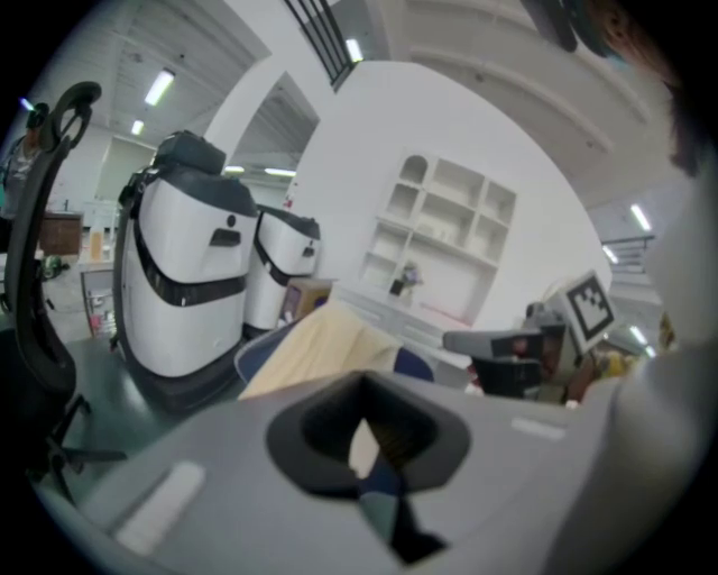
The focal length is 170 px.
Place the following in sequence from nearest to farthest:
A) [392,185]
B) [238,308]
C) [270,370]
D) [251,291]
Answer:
[270,370] → [238,308] → [251,291] → [392,185]

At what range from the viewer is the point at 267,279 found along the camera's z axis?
100.6 cm

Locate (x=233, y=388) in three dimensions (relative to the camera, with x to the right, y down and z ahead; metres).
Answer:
(-0.700, 0.555, 0.728)

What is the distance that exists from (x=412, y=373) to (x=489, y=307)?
139.3cm

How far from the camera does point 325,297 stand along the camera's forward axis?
109.4 centimetres

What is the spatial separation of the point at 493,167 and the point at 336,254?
1.71m

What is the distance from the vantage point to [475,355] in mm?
148

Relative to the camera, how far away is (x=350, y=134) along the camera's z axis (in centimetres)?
140.7

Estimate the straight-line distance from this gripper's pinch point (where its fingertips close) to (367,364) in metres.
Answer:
0.19

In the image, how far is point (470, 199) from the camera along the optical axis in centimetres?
122.1

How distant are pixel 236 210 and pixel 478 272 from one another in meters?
1.67

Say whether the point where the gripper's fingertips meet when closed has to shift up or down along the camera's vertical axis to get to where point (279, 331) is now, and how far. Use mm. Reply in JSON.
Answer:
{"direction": "down", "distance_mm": 41}

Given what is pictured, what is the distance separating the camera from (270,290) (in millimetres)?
1026

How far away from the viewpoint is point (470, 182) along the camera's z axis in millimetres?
1132

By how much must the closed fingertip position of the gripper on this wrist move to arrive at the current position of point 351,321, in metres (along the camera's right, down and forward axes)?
(-0.024, 0.012, 0.213)

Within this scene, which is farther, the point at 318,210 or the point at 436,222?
the point at 318,210

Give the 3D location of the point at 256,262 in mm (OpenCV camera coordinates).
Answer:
(-671, -169, 987)

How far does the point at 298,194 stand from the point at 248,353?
175.3 centimetres

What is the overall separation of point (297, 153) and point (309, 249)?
3145 mm

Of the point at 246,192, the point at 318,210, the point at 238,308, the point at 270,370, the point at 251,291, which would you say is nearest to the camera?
the point at 270,370

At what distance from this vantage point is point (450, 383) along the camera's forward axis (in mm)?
1308

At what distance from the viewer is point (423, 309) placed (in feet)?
3.89

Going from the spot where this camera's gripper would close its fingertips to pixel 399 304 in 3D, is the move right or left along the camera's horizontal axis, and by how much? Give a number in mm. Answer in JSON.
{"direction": "right", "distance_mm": 239}

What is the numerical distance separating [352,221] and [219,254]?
1.15 meters

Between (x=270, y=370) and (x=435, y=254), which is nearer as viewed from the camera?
(x=270, y=370)

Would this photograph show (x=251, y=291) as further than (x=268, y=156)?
No

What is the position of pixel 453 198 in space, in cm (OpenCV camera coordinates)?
(82.0, -78.9, 126.5)
